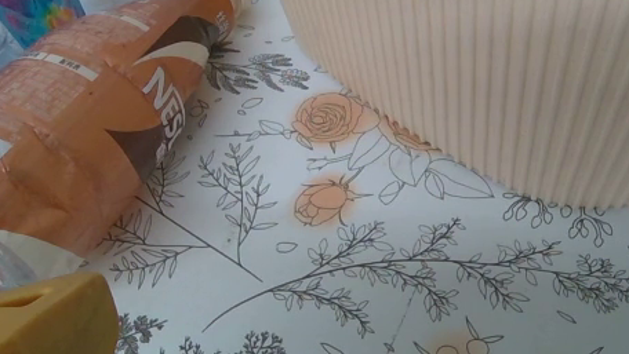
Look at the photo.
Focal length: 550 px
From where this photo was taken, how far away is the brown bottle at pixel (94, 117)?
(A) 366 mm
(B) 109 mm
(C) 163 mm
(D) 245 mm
(C)
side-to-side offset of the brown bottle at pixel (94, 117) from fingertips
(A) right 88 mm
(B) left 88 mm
(B)
